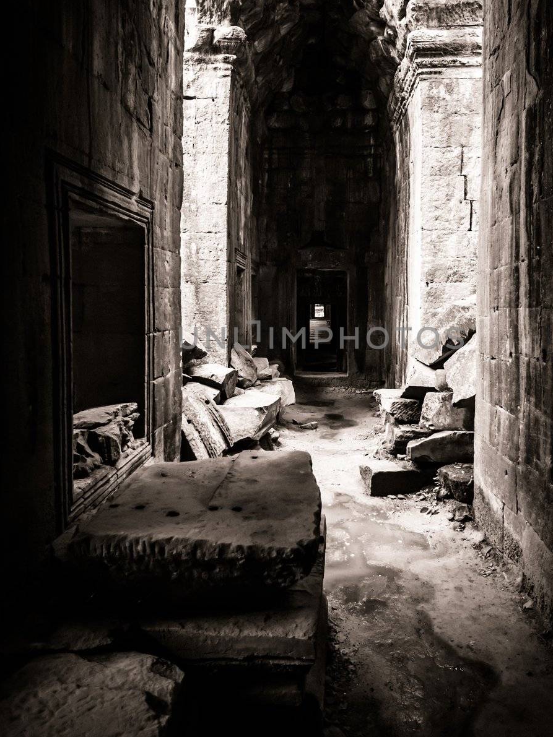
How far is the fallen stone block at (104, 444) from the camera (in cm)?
332.8
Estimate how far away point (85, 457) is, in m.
3.19
